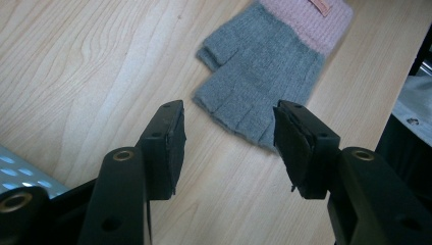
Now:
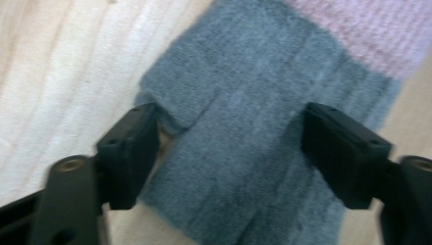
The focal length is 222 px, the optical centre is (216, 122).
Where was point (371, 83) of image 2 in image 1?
[310, 54]
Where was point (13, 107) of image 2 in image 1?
[133, 61]
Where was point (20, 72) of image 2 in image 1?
[137, 45]
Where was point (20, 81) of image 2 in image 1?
[137, 49]
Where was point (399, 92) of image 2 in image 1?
[323, 61]
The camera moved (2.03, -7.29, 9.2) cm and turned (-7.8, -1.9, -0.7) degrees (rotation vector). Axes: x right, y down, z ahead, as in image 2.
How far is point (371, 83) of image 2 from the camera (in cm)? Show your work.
In image 1: (310, 54)
Lens distortion: small
With the camera's turn undone = (310, 54) rotated by (7.8, 1.9, 0.7) degrees = (325, 19)
Shift in y = 19 − 83 = -64 px
Pixels from centre = 19 − 122 = -103 px
Depth = (focal length × move down − pixels from centre × move ahead) ÷ shift = (222 × (-7.29) − (-103) × 9.2) ÷ (-64) = (-1618.38 − (-947.6)) ÷ (-64) = -670.78 ÷ (-64) = 10.5 cm
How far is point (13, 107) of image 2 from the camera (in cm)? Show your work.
In image 1: (133, 61)
Lens distortion: small
With the camera's turn undone = (133, 61) rotated by (7.8, 1.9, 0.7) degrees = (138, 27)
Shift in x = 138 − 13 = 125 px
Pixels from centre = 138 − 216 = -78 px
Depth = (focal length × move right − pixels from centre × move ahead) ÷ shift = (222 × 2.03 − (-78) × 9.2) ÷ 125 = (450.66 − (-717.6)) ÷ 125 = 1168.26 ÷ 125 = 9.3 cm
